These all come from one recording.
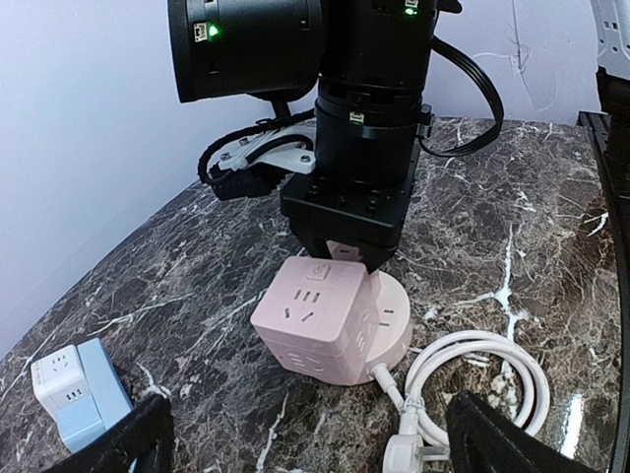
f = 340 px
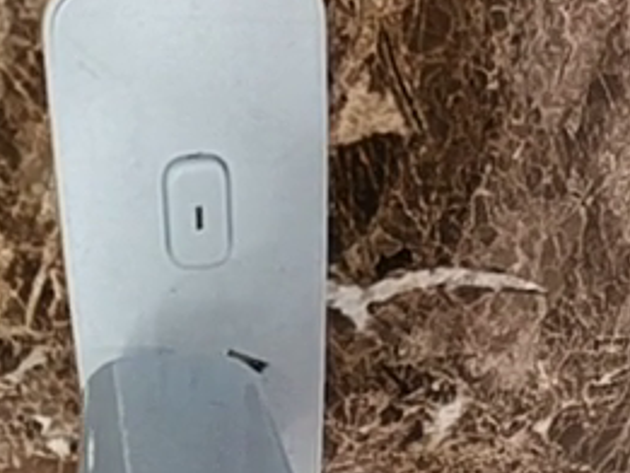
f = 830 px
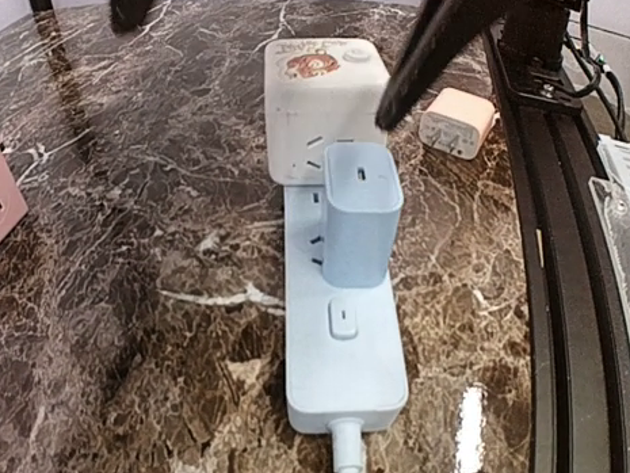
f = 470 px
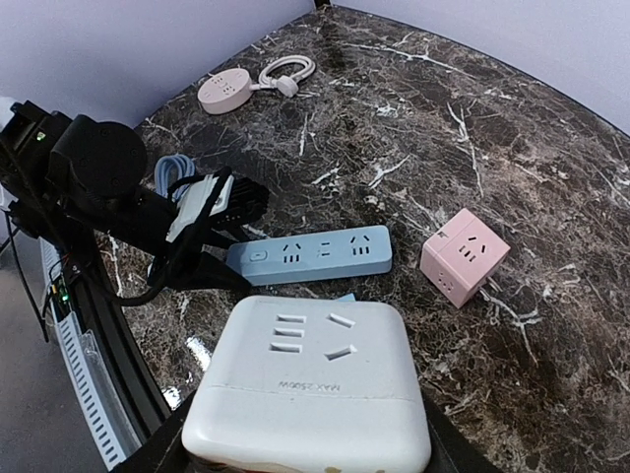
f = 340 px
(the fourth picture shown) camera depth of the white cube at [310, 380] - 0.076 meters
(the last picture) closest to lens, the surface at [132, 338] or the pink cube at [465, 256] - the pink cube at [465, 256]
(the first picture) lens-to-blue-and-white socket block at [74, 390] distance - 0.239 meters
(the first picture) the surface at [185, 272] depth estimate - 0.417 meters
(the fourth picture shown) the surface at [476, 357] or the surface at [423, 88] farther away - the surface at [423, 88]
